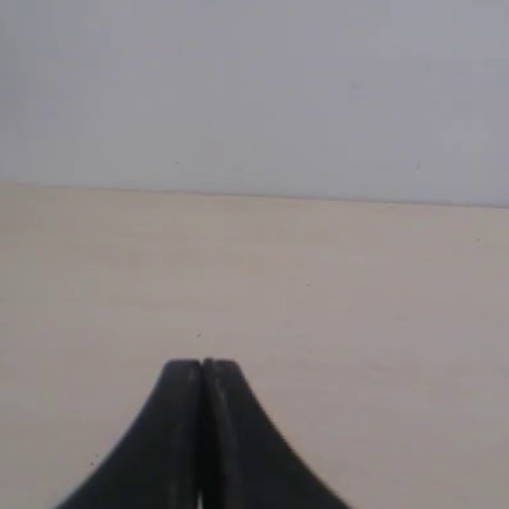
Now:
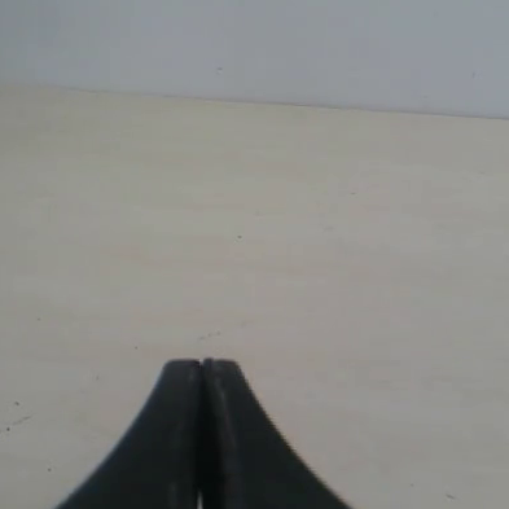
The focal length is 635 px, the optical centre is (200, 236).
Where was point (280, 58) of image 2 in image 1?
[235, 156]
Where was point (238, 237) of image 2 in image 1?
[197, 339]
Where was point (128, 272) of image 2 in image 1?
[85, 382]
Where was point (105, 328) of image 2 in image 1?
[60, 445]
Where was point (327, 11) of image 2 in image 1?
[277, 112]
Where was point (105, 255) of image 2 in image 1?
[62, 364]
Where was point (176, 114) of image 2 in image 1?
[136, 211]
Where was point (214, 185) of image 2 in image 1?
[173, 284]
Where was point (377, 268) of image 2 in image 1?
[335, 368]
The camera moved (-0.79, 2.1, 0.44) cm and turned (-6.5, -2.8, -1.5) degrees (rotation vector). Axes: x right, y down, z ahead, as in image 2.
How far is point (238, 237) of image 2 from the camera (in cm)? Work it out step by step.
In image 1: (197, 339)
Lens distortion: small
With the camera's turn undone = (197, 339) rotated by (6.5, 2.8, 1.5) degrees = (226, 266)
Parallax in y = 266 − 237 = 29 px
Pixels from centre = 266 − 236 = 30 px
Depth = (focal length × move down − pixels from centre × move ahead) ÷ parallax = (635 × 2.1 − 30 × 0.44) ÷ 29 = (1333.5 − 13.2) ÷ 29 = 1320.3 ÷ 29 = 45.5 cm
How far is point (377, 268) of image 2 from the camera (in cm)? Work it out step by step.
In image 1: (335, 368)
Lens distortion: small
With the camera's turn undone = (335, 368) rotated by (6.5, 2.8, 1.5) degrees = (363, 299)
Parallax in y = 299 − 268 = 31 px
Pixels from centre = 299 − 236 = 63 px
Depth = (focal length × move down − pixels from centre × move ahead) ÷ parallax = (635 × 2.1 − 63 × 0.44) ÷ 31 = (1333.5 − 27.72) ÷ 31 = 1305.78 ÷ 31 = 42.1 cm
